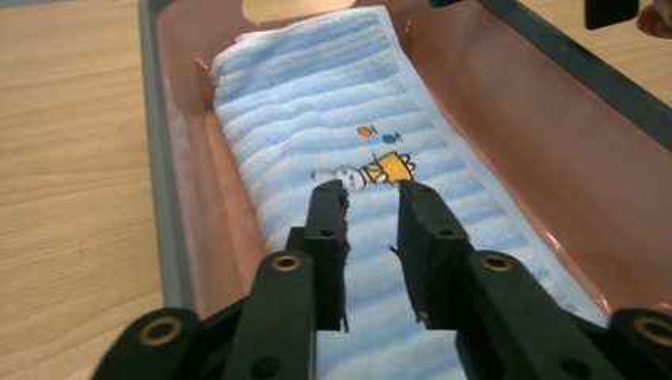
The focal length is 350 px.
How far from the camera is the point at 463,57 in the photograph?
23.1 cm

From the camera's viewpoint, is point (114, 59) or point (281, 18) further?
point (114, 59)

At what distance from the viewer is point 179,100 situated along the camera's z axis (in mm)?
179

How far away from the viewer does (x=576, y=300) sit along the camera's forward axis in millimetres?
168

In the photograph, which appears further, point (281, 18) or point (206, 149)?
point (281, 18)

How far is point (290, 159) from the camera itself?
7.73 inches

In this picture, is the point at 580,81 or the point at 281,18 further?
the point at 281,18

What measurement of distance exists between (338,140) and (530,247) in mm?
122

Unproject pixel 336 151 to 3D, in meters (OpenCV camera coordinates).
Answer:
(0.000, -0.023, 0.206)

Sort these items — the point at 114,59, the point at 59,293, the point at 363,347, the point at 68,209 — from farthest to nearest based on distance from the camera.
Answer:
1. the point at 114,59
2. the point at 68,209
3. the point at 59,293
4. the point at 363,347

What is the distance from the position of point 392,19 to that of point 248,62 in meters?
0.115

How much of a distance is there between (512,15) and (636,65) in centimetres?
21.4

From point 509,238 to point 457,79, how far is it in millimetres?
119

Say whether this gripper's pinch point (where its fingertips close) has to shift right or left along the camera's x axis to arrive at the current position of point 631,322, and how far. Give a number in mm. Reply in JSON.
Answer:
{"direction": "right", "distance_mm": 40}

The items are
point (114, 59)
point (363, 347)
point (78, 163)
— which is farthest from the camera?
point (114, 59)

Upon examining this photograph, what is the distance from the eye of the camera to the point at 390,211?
18.5 centimetres

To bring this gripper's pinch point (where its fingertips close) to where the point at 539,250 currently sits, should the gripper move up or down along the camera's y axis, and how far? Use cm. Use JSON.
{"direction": "down", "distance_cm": 2.5}

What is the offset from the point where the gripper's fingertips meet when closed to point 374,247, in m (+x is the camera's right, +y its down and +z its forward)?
(0.010, 0.021, 0.059)

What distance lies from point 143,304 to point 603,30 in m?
0.463

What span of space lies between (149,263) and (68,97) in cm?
17.1

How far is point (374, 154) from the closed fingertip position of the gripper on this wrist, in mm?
99

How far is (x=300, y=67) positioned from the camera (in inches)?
9.37

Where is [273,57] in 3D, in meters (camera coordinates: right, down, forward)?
(-0.042, -0.089, 0.231)

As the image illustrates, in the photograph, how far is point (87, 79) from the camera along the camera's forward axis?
276 mm

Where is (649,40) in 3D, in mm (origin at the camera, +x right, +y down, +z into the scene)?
(308, -148, 338)

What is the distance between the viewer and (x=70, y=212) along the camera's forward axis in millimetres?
203

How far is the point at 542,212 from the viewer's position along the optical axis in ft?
0.657
